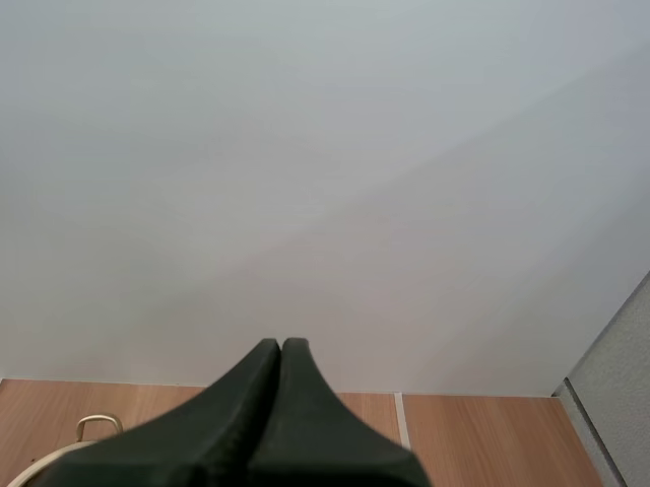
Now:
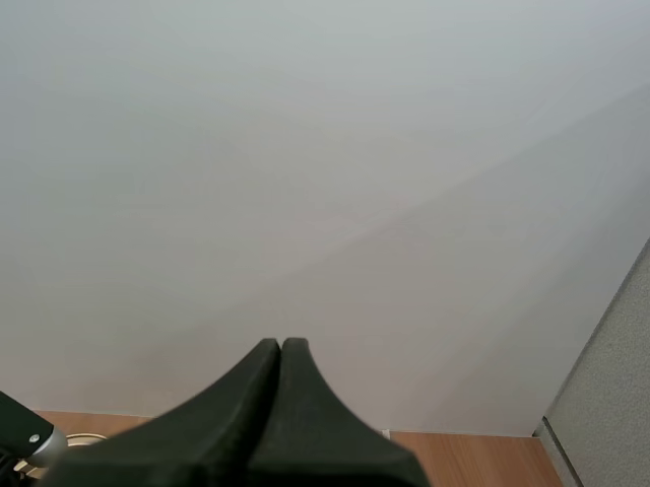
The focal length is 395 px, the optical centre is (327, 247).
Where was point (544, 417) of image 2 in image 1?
[566, 378]
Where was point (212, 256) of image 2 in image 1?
[201, 217]
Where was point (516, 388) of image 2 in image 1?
[539, 350]
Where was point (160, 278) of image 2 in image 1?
[144, 244]
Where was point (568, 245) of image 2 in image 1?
[618, 196]
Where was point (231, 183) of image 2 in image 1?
[215, 130]
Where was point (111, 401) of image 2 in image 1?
[107, 370]
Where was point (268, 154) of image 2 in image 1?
[259, 93]
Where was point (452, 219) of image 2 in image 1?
[483, 169]
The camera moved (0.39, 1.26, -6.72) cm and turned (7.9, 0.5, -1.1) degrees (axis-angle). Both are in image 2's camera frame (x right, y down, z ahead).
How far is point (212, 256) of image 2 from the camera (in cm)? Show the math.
Match in image 1: (201, 217)
Lens distortion: small
Without the rotation = (201, 217) rotated by (-7.9, -0.5, 1.1) degrees = (197, 269)
Disparity in x = 197 - 212 = -15 px
Pixels from centre = 197 - 327 = -130 px
Depth = (focal length * move right - pixels from centre * move ahead) / disparity = (395 * 0.39 - (-130) * (-6.72)) / (-15) = (154.05 - 873.6) / (-15) = -719.55 / (-15) = 48.0 cm
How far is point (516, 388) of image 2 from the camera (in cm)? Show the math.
Match in image 1: (539, 350)
Lens distortion: small
Without the rotation = (539, 350) rotated by (-7.9, -0.5, 1.1) degrees = (542, 414)
Disparity in x = 542 - 516 = 26 px
Pixels from centre = 542 - 327 = 215 px
Depth = (focal length * move right - pixels from centre * move ahead) / disparity = (395 * 0.39 - 215 * (-6.72)) / 26 = (154.05 - (-1444.8)) / 26 = 1598.85 / 26 = 61.5 cm
